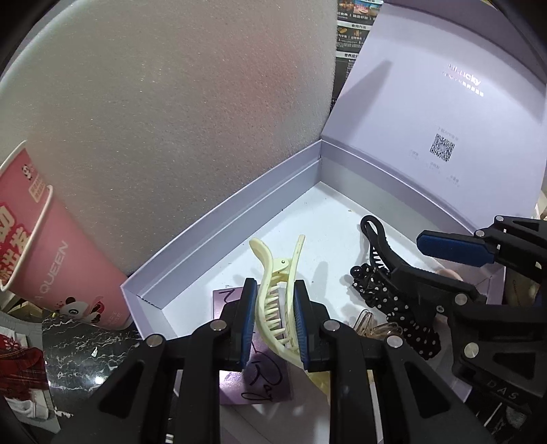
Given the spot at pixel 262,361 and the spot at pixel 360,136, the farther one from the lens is the spot at pixel 360,136.
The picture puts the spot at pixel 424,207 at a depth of 5.7 in.
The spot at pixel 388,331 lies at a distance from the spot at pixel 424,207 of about 4.2 in.
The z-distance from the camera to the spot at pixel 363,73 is 5.9 in.
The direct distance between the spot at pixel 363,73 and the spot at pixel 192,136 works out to 6.8 in.
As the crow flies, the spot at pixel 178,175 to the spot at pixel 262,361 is 5.8 in.
